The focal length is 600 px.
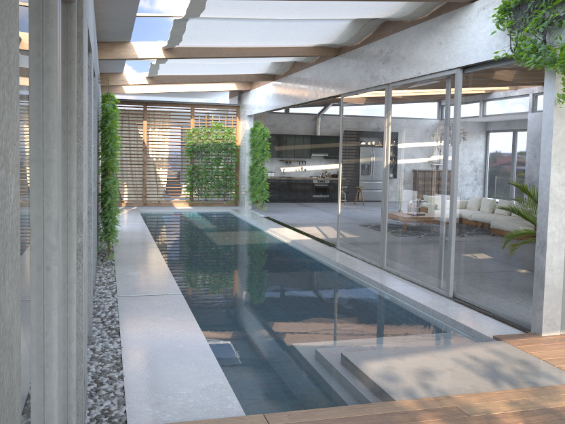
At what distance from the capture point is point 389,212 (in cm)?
878

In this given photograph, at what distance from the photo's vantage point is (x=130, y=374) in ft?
14.9

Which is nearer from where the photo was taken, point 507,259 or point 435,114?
point 507,259

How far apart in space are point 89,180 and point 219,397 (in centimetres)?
214

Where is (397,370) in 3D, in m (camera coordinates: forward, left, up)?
(4.75, -0.89, -1.24)

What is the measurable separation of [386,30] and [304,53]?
79.4 inches

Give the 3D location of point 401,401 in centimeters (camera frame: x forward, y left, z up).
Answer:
(415, -81, -129)

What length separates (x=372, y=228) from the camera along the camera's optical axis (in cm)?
934

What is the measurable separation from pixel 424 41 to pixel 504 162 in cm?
221

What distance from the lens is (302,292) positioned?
25.0 ft

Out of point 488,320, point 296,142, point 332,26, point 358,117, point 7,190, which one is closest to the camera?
point 7,190

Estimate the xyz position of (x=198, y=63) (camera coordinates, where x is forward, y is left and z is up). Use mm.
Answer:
(12564, 1774, 3132)

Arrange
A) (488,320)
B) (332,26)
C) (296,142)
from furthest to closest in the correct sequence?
(296,142) → (332,26) → (488,320)

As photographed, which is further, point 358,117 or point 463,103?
point 358,117

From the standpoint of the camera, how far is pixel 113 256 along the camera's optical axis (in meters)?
8.72

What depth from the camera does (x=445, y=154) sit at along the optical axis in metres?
7.32

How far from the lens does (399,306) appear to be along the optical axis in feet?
23.2

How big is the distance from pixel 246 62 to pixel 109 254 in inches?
181

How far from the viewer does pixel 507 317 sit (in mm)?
6372

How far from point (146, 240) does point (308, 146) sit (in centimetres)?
1040

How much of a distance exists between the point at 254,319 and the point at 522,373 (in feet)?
8.83

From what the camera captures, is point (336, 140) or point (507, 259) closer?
point (507, 259)

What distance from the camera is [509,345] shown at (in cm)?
546
